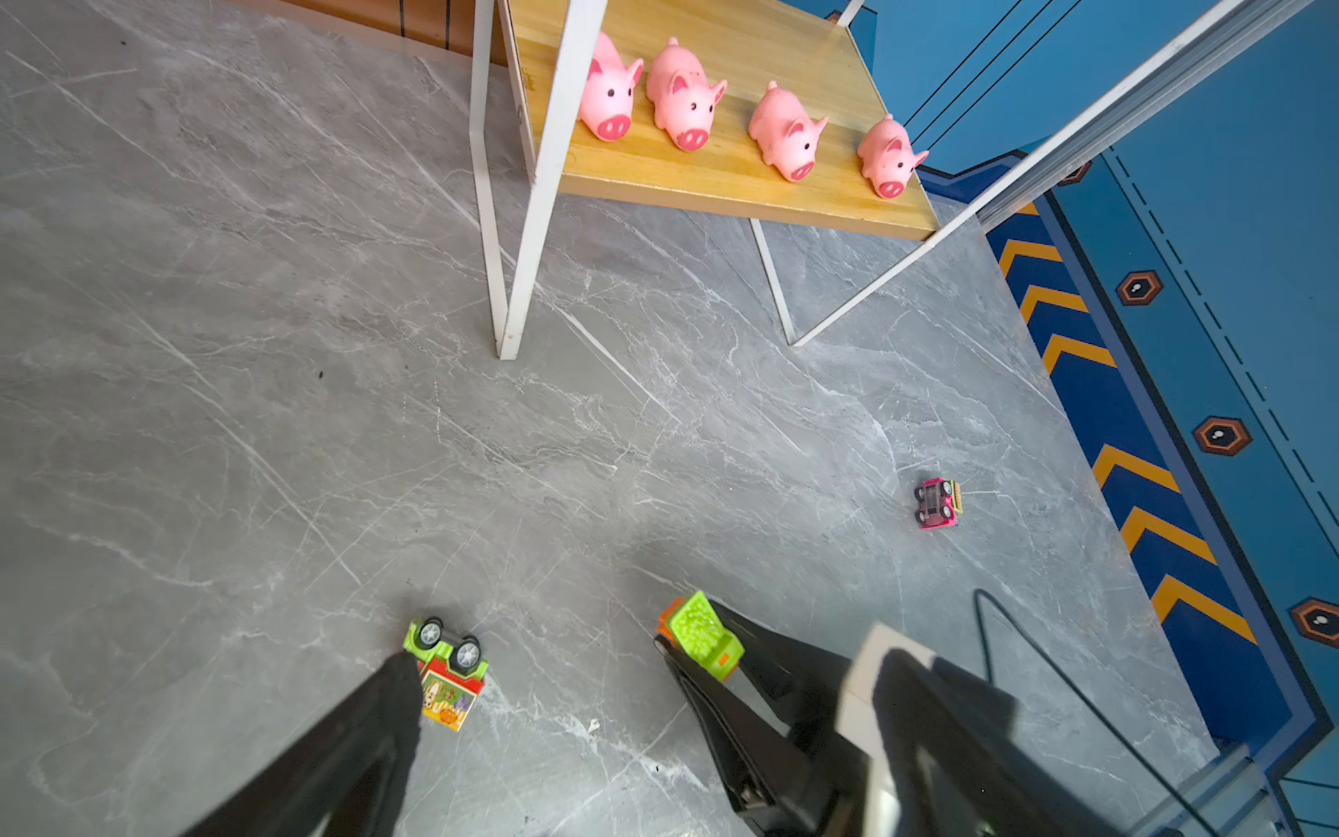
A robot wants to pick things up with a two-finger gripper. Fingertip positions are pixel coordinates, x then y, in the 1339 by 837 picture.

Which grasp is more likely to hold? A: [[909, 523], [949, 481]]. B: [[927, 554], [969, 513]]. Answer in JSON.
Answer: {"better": "A", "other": "slips"}

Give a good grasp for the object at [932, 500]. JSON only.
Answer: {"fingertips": [[916, 477], [943, 534]]}

